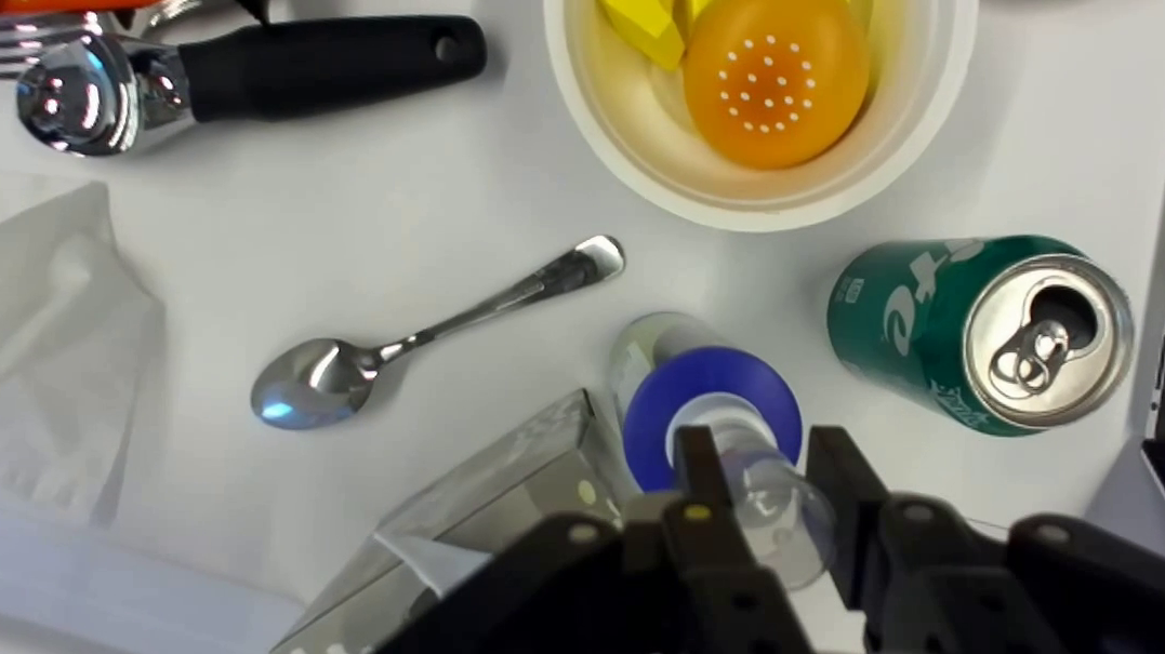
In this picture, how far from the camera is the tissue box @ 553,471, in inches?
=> Approx. 9.2 inches
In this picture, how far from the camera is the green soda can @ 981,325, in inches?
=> Approx. 9.6 inches
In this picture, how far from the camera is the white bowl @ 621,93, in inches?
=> Approx. 12.6 inches
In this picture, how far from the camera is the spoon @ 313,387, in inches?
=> Approx. 13.7 inches
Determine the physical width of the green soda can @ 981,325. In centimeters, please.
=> Approx. 6.2 centimeters
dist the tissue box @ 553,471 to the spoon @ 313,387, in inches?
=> Approx. 6.5 inches
